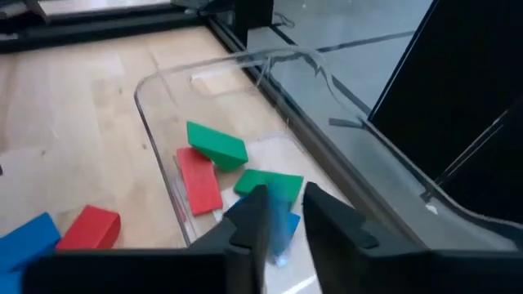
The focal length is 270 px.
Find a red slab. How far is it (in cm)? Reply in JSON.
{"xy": [198, 181], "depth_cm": 25.5}
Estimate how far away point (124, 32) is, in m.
0.445
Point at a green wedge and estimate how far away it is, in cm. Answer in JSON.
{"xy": [217, 144], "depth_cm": 25.9}
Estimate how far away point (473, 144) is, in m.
1.047
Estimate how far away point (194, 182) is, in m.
0.254
